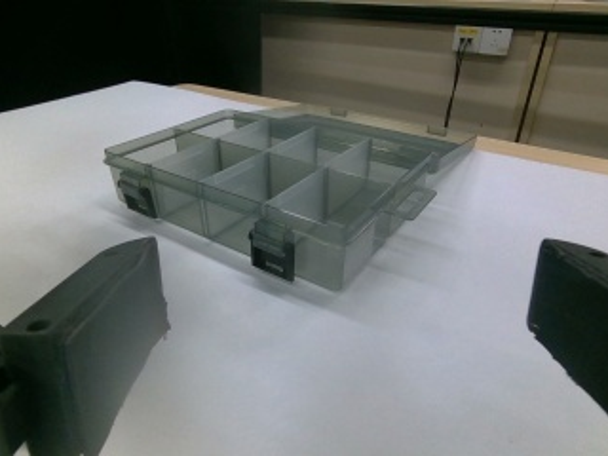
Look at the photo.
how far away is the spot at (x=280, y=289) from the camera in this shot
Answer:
226mm
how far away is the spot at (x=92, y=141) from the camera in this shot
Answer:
426mm
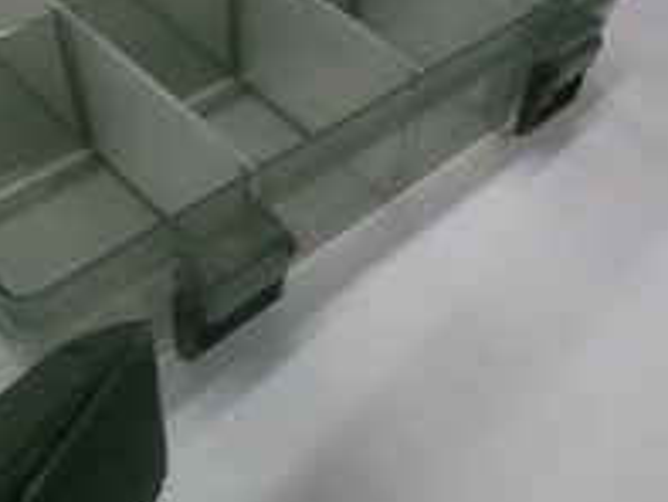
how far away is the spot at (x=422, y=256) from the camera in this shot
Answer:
190mm
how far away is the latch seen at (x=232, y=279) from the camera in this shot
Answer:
144mm
